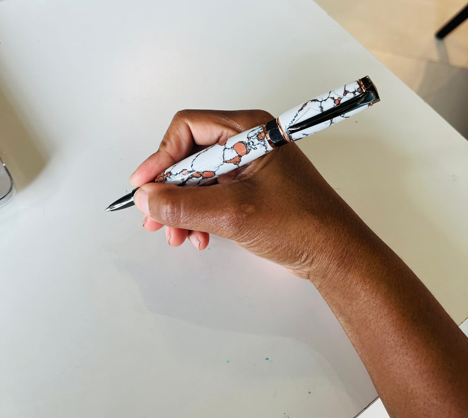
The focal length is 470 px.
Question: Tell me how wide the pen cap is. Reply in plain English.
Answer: It's about 0.014 metres across.

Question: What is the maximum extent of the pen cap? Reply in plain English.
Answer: My estimate is 0.044 metres.

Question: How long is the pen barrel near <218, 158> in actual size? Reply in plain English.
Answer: Looks like 0.059 metres.

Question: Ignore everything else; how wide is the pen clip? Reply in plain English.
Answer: Looks like 0.005 metres.

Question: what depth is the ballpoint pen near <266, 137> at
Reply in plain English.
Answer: Its depth is about 0.224 metres.

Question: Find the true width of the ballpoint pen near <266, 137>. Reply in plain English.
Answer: The ballpoint pen near <266, 137>: about 0.013 metres.

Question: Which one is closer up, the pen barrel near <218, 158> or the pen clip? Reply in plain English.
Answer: I'd say the pen clip.

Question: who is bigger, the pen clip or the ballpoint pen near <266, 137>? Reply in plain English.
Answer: I think the ballpoint pen.

